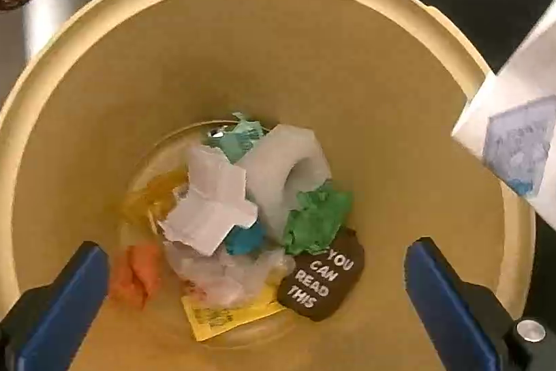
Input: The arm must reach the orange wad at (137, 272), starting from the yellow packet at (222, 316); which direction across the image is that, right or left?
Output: Left
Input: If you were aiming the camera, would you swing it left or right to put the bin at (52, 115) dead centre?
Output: Left
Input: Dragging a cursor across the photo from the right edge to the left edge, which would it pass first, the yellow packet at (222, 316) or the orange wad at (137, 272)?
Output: The yellow packet
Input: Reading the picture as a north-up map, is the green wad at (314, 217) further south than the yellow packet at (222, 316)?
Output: No
